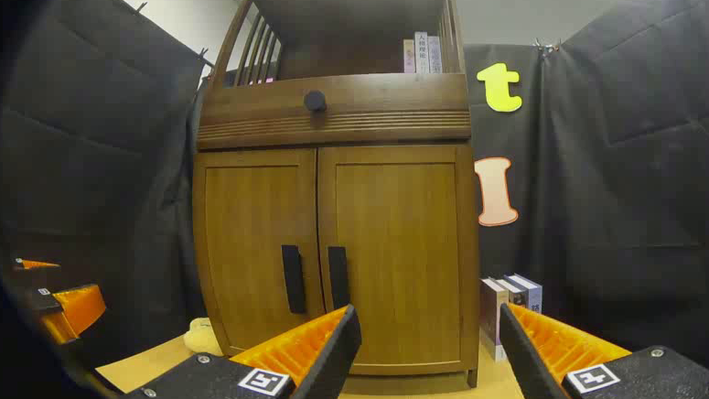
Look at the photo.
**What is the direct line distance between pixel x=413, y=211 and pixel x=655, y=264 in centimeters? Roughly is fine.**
approximately 71cm

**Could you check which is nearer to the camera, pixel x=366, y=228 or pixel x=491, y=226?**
pixel x=366, y=228

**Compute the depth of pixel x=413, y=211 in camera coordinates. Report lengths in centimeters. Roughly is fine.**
approximately 48cm

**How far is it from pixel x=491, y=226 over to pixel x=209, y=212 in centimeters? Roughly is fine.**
approximately 102cm

